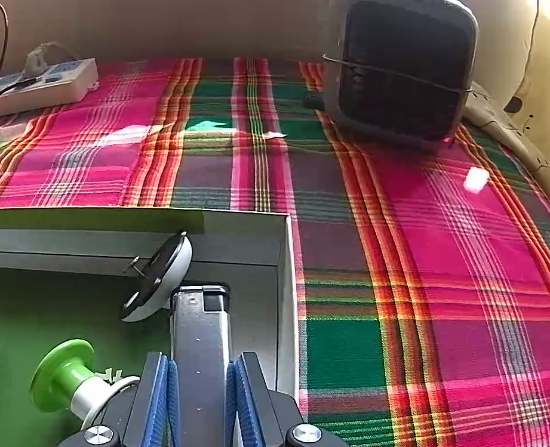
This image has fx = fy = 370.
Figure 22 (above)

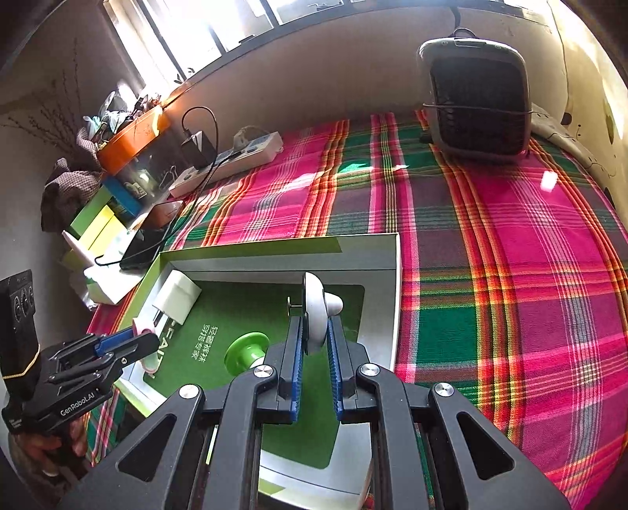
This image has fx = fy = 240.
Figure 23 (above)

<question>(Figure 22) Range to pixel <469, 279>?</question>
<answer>20 cm</answer>
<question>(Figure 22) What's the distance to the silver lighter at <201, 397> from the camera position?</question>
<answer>10 cm</answer>
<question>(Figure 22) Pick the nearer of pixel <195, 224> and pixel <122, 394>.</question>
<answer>pixel <122, 394></answer>
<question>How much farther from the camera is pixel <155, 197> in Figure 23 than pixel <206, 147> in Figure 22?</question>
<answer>25 cm</answer>
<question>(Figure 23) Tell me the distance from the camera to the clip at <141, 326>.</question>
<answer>17 cm</answer>
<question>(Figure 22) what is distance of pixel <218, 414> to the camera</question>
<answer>10 cm</answer>
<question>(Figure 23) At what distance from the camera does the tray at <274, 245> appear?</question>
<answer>17 cm</answer>
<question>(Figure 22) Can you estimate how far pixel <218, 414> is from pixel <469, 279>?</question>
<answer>17 cm</answer>
